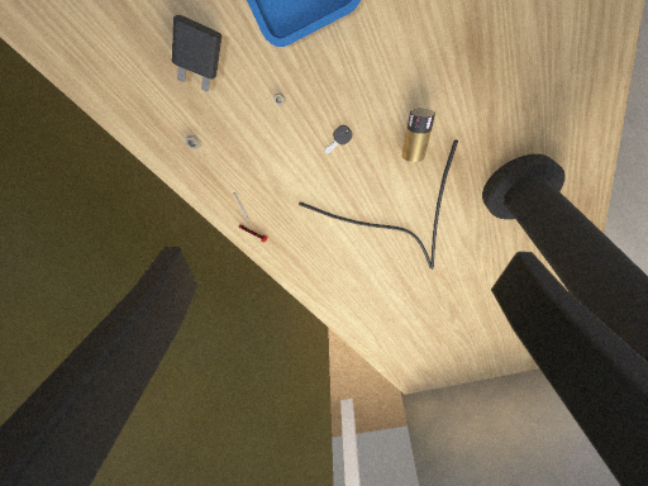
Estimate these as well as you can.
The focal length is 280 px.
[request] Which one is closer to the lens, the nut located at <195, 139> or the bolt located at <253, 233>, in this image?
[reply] The nut is the nearer one.
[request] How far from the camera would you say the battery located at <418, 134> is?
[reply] 30.0 centimetres.
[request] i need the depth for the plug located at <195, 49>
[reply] About 25.0 centimetres from the camera.
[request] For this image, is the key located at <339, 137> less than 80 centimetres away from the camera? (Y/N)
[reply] Y.
